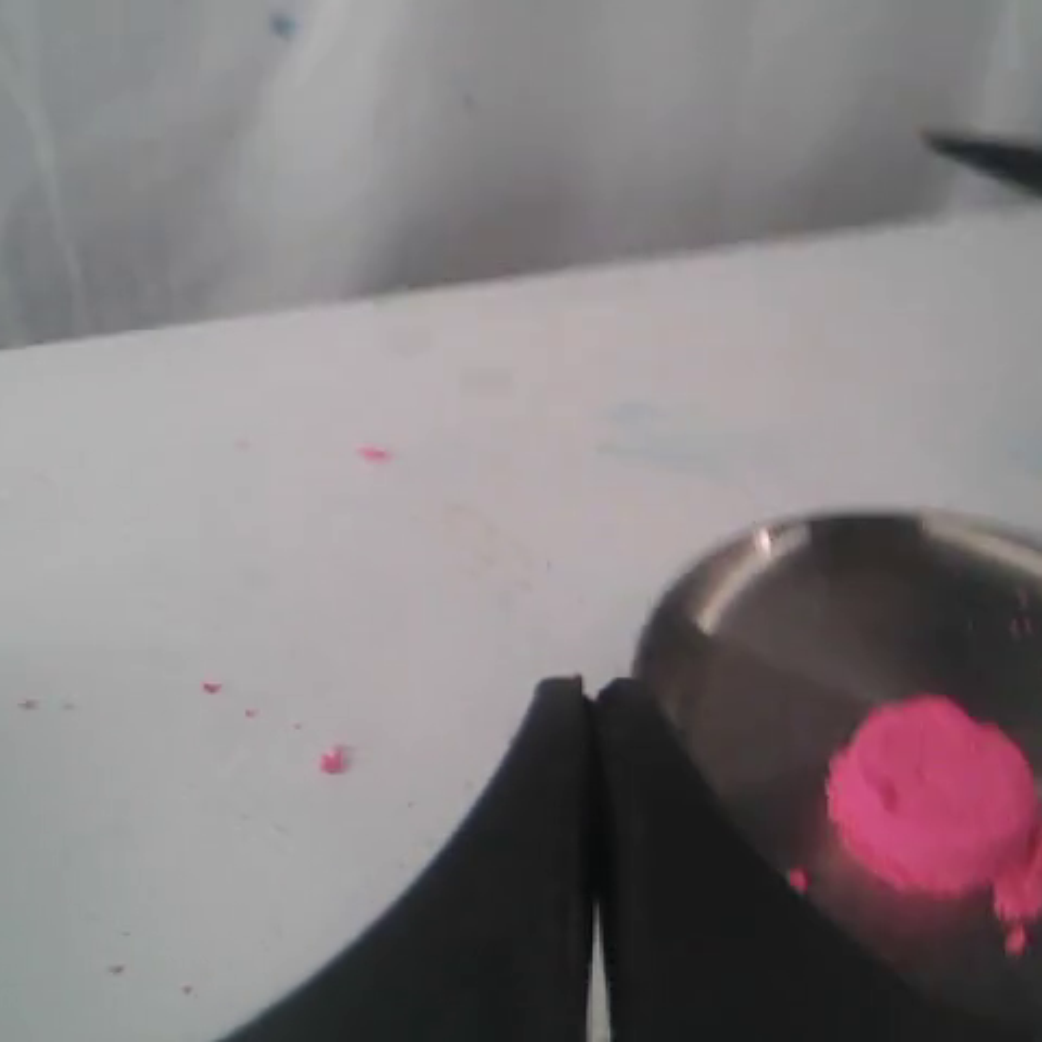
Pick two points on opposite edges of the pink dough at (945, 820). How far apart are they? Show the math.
Physical size ≈ 6.8 cm
Edge pixels: (904, 890), (1000, 730)
Size in the image = √((1000 - 904)² + (890 - 730)²) = 187 px
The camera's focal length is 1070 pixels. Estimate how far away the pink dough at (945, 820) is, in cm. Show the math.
Distance from the camera = focal length · physical size / size in the image = 1070 · 6.8 / 187 = 38.9 cm
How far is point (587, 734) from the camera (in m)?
0.101
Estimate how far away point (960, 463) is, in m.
0.563
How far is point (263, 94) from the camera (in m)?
0.630
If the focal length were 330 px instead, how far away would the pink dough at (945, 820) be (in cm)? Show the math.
Distance from the camera = focal length · physical size / size in the image = 330 · 6.8 / 187 = 12.0 cm
